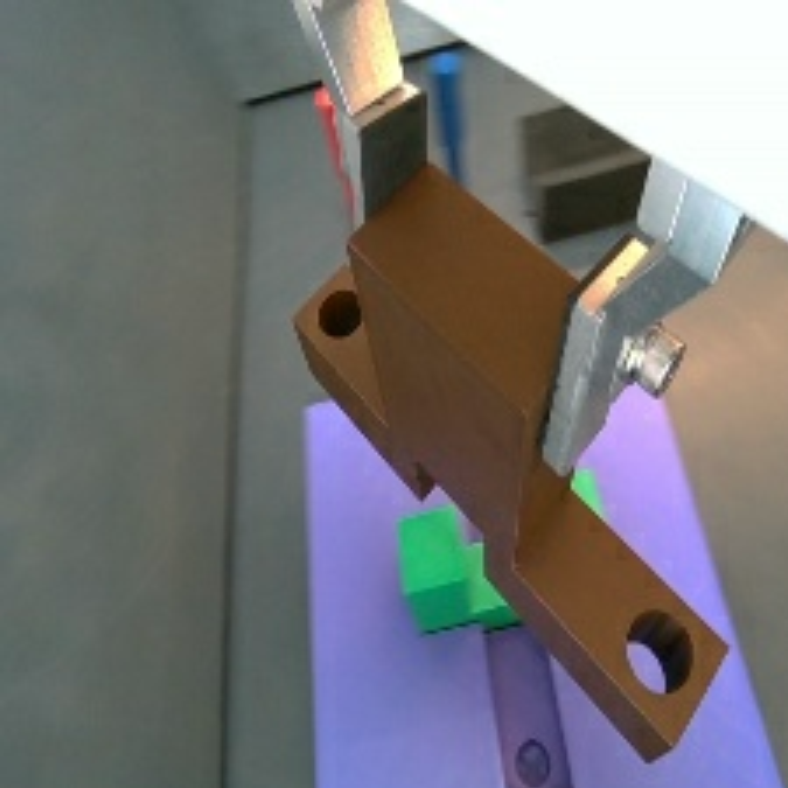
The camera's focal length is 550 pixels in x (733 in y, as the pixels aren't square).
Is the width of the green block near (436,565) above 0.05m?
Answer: No
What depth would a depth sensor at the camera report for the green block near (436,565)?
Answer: In this image, the depth of the green block near (436,565) is roughly 0.267m.
